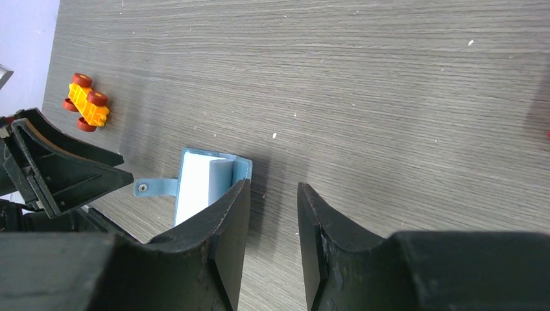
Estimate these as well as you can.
Distance of the yellow toy car near (86, 107) relative to point (316, 36)? Answer: 382 mm.
Distance of point (142, 49) relative to point (65, 192)? Answer: 230 mm.
Distance of point (271, 186) relative to point (388, 140)? Answer: 118 mm.
Distance of point (150, 145) relative to point (344, 15)? Answer: 292 mm.
